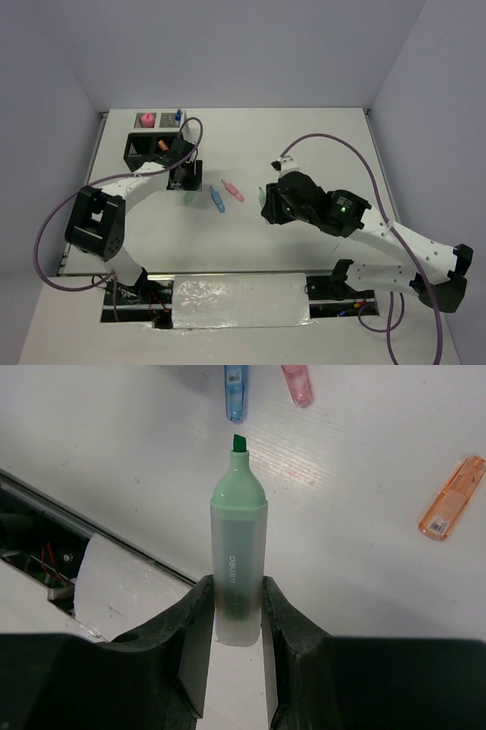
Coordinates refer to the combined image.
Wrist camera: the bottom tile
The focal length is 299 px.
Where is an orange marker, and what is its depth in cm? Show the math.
Pixel: (452, 497)
Edges: (443, 489), (466, 504)
Apparent size = sqrt((466 - 443)**2 + (504 - 489)**2) = 27 px
Actual size ~ 2.5 cm
Distance from the camera = focal length * actual size / apparent size = 299 * 2.5 / 27 = 27.7 cm
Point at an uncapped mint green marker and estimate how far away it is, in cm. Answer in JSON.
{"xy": [239, 525], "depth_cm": 12.0}
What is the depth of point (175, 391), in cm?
37.6
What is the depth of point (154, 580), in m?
0.404
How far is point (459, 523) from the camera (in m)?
0.296
